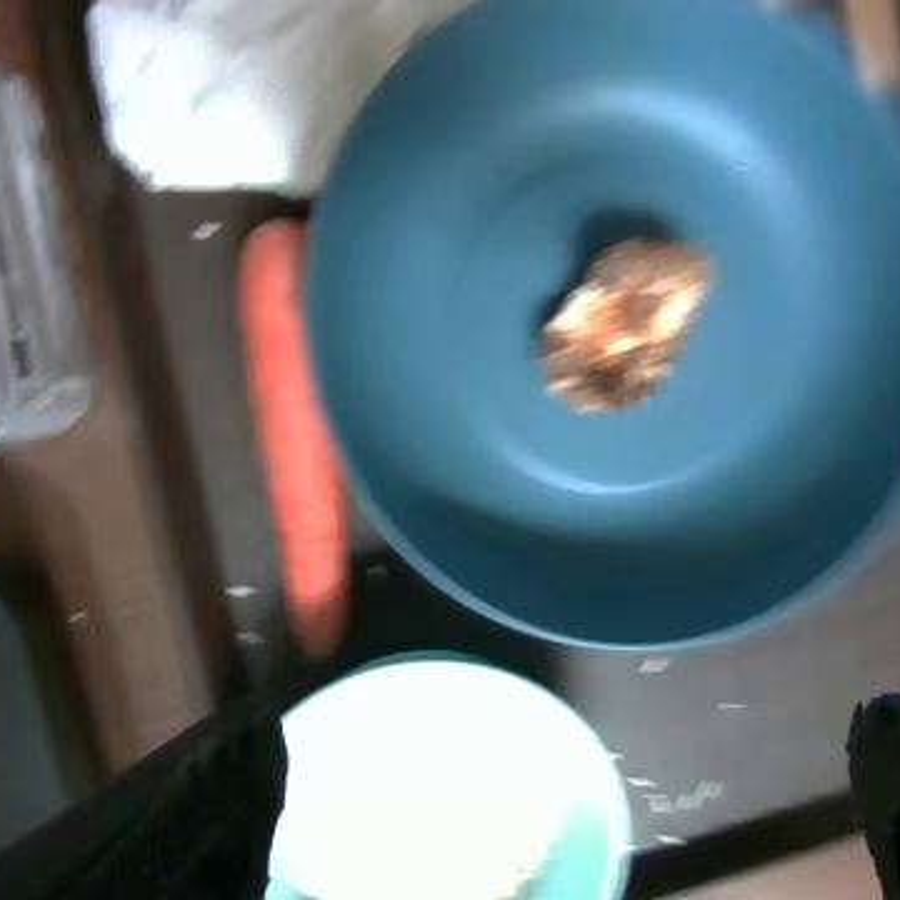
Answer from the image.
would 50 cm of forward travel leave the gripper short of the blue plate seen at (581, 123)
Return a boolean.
False

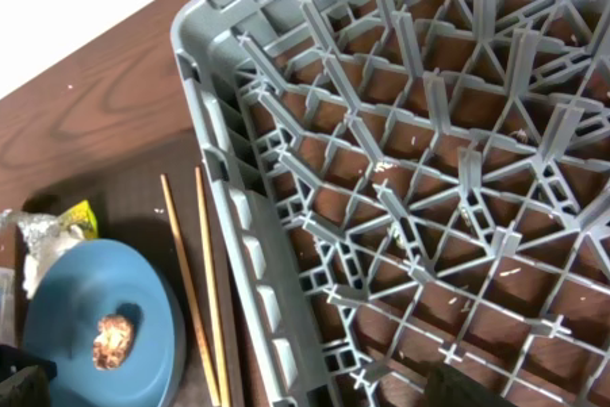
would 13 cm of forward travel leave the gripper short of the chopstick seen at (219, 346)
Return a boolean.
True

